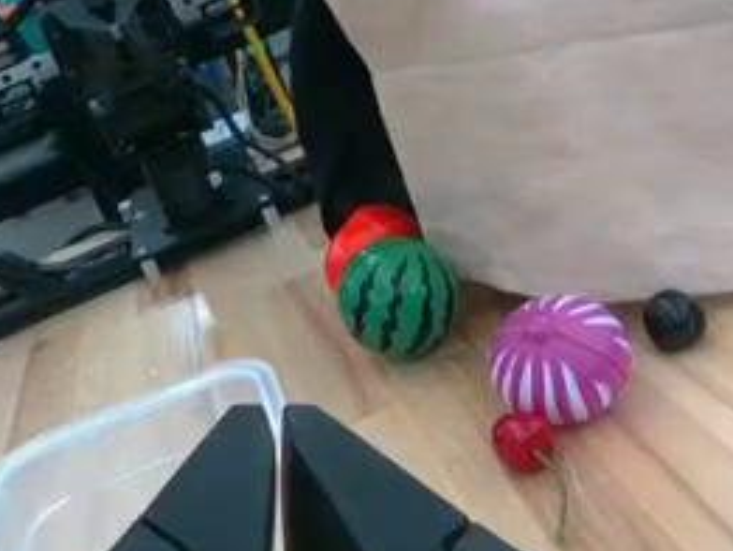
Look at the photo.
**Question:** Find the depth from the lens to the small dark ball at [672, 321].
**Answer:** 16.5 inches

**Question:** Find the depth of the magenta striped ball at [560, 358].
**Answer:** 15.1 inches

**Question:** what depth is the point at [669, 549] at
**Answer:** 12.8 inches

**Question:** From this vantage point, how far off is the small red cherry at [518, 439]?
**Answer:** 14.8 inches

